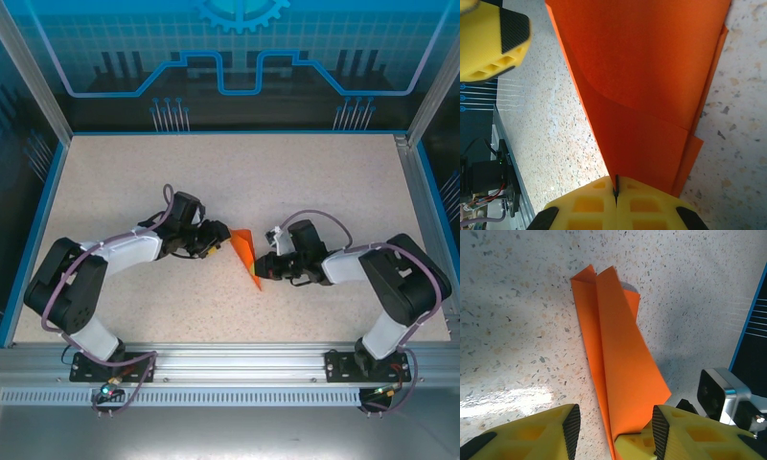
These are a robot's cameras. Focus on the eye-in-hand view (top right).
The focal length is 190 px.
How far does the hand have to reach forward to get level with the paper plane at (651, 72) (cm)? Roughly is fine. 3 centimeters
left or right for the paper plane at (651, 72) right
